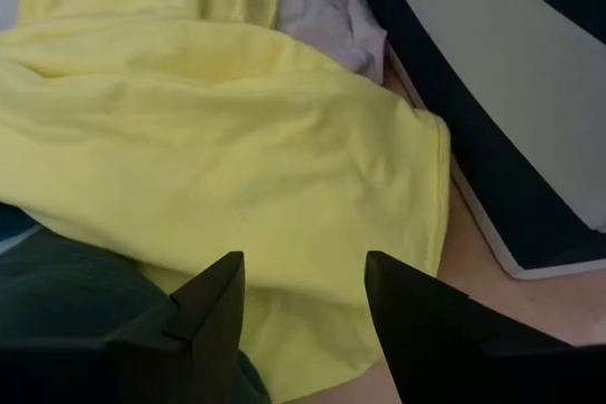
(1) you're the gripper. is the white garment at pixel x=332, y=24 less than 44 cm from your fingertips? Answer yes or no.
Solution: Yes.
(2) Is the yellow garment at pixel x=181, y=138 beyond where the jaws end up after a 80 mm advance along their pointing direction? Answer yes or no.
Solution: Yes.
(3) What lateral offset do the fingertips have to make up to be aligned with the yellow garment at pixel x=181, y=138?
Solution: Close to 65 mm left.
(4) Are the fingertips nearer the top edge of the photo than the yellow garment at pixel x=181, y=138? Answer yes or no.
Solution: No.
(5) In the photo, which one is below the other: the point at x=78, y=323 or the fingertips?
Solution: In the photo, the point at x=78, y=323 is below the fingertips.
